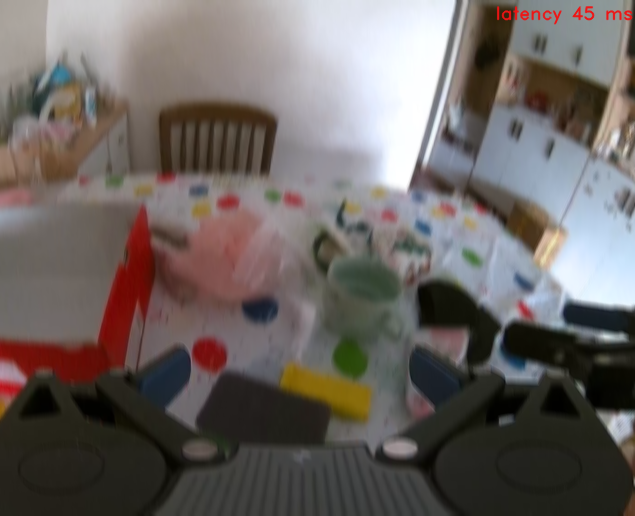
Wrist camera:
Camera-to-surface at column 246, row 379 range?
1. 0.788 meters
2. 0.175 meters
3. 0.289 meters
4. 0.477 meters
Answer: 3
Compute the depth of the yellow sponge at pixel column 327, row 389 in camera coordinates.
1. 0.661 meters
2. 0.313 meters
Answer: 2
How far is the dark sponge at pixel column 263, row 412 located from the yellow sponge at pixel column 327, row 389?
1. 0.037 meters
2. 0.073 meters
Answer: 2
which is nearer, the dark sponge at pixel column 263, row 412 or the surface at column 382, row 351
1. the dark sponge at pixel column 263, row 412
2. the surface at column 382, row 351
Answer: 1
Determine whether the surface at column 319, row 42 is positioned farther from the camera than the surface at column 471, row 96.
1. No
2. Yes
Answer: 1
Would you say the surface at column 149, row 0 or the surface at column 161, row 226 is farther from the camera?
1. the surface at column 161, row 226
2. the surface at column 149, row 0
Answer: 2
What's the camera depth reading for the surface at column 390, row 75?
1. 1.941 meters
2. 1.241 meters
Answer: 2
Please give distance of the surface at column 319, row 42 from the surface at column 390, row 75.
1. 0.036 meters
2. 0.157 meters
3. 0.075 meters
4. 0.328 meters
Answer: 4
